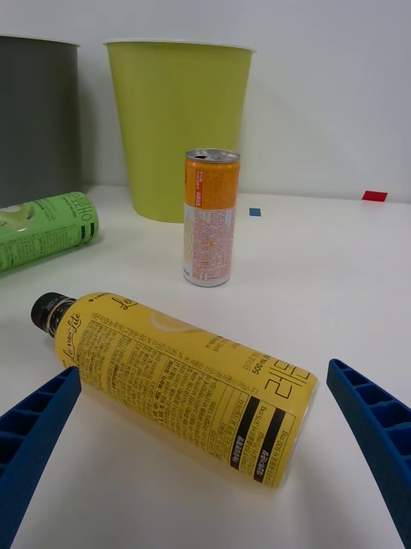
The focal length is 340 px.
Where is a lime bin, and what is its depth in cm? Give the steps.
Position in the image: (178, 120)
Edge pixels: (178, 42), (178, 222)
Size in pixels = 222 − 42 = 180 px
Real size ≈ 22.5 cm
Depth = focal length × real size ÷ size in pixels = 340 × 22.5 ÷ 180 = 42.5 cm
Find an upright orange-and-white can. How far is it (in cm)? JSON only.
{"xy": [211, 217], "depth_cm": 31.7}
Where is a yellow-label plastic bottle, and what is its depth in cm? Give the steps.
Position in the image: (180, 387)
Edge pixels: (148, 418), (186, 323)
Size in pixels = √((186 − 148)² + (418 − 323)²) = 102 px
Real size ≈ 5.9 cm
Depth = focal length × real size ÷ size in pixels = 340 × 5.9 ÷ 102 = 19.7 cm
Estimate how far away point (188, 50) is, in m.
0.376
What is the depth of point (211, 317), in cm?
31.9
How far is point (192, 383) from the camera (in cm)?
17.9
